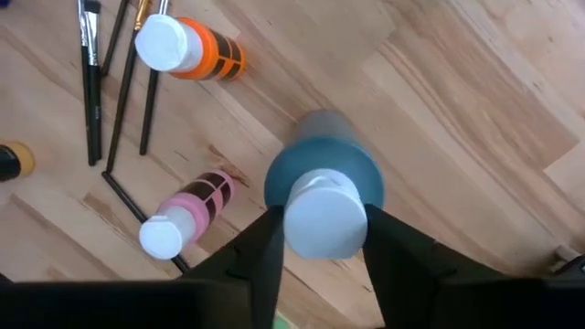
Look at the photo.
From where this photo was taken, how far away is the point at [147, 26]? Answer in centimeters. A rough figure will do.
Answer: approximately 14 cm
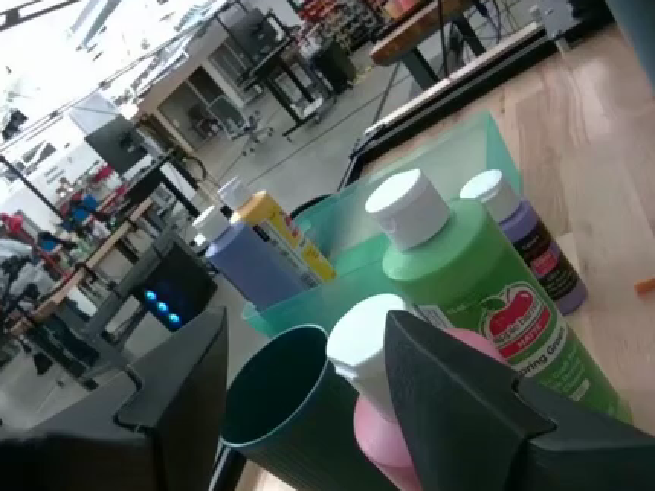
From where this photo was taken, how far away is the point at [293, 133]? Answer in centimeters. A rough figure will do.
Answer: approximately 498 cm
